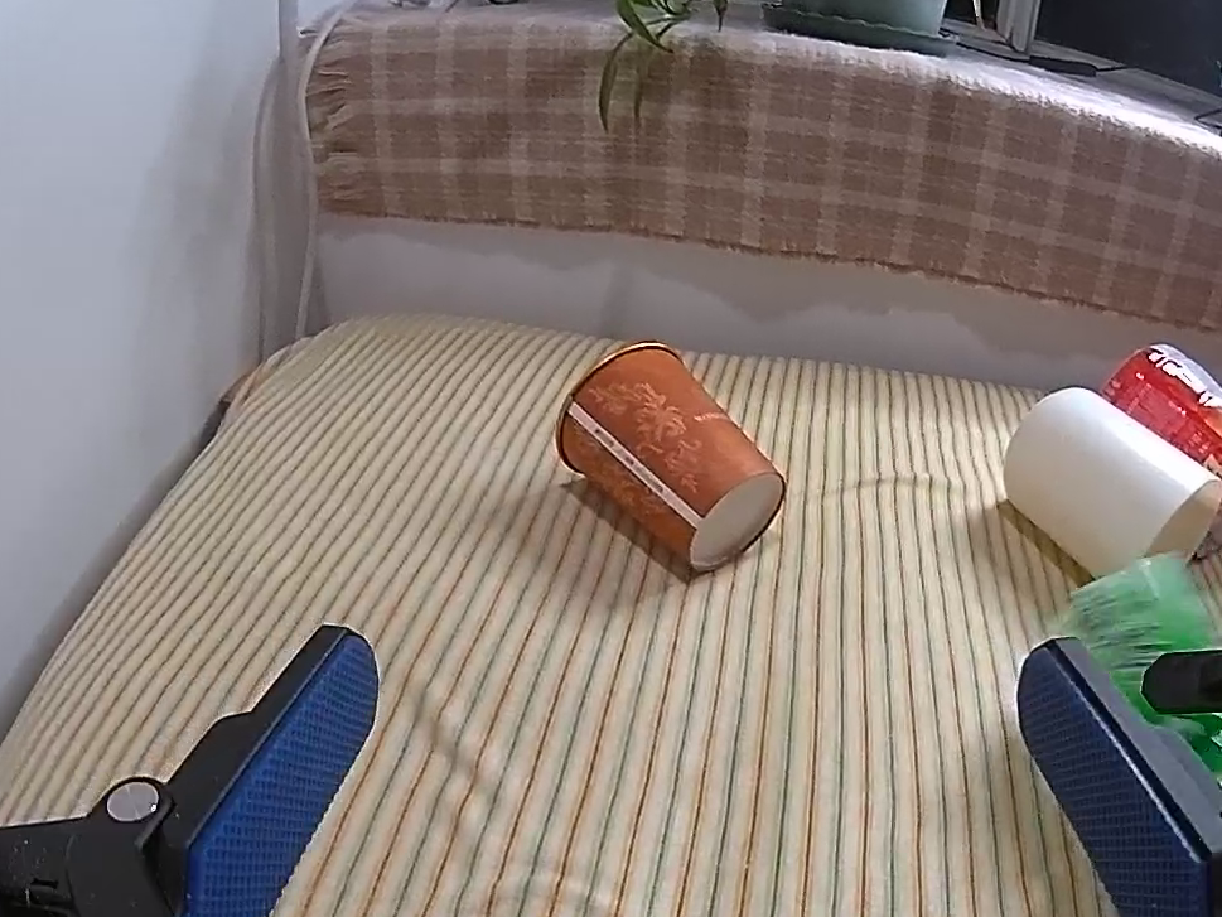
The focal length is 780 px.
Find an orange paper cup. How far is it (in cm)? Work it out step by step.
Location: (670, 473)
Endpoints: (587, 376), (753, 542)
Size in pixels = sqrt((753 - 587)**2 + (542 - 376)**2) = 235 px
Physical size ~ 10.0 cm
Distance from the camera = focal length * physical size / size in pixels = 780 * 10.0 / 235 = 33.2 cm
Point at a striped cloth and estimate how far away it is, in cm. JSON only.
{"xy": [636, 819], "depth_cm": 22.4}
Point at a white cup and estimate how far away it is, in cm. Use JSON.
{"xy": [1110, 481], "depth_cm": 30.8}
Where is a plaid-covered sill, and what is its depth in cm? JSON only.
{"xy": [878, 177], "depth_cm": 45.0}
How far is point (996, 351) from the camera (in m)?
0.505
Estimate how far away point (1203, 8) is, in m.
0.966
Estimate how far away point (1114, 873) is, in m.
0.070
